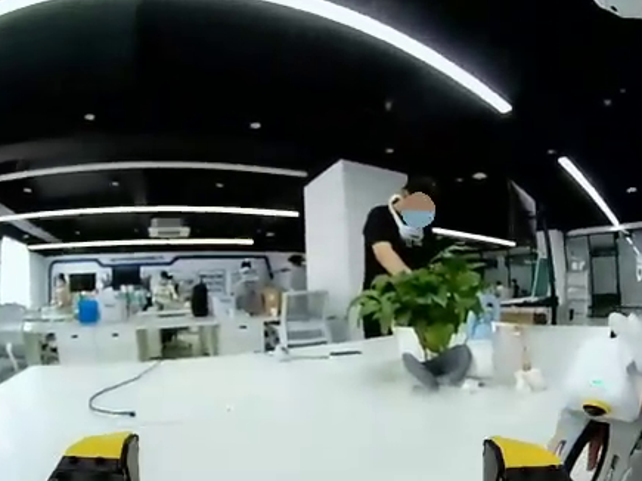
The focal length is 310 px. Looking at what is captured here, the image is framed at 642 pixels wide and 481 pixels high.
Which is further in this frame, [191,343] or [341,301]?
[191,343]

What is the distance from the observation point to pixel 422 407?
514mm

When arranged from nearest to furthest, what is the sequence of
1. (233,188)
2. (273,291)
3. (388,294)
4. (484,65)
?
(388,294), (484,65), (273,291), (233,188)

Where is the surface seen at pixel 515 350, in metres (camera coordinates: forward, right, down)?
(0.572, 0.441, 0.230)

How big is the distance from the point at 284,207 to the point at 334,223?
1710 millimetres

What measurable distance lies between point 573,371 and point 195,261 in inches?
202.96

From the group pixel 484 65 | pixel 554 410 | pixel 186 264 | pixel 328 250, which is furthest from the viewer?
pixel 186 264

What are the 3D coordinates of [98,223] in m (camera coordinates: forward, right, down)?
(4.556, -3.951, -0.455)

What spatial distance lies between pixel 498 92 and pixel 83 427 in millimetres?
2850

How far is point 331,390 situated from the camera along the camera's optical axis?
0.664 m

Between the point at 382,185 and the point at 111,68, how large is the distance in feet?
10.230

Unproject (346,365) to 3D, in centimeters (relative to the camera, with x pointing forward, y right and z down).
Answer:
(91.0, 7.9, 38.4)

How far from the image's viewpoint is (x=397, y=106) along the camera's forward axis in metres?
2.674

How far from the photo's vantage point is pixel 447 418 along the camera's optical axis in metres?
0.448

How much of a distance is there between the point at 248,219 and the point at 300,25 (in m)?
3.738

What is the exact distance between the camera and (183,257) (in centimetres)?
487.7

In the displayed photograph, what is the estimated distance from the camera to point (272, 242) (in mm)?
5206

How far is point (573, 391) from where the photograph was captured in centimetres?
43.4

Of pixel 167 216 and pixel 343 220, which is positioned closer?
pixel 343 220

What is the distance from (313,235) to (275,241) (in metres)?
1.360

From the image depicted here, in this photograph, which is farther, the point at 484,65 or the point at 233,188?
the point at 233,188

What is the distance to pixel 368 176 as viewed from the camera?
3.661m

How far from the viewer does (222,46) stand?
1.847m
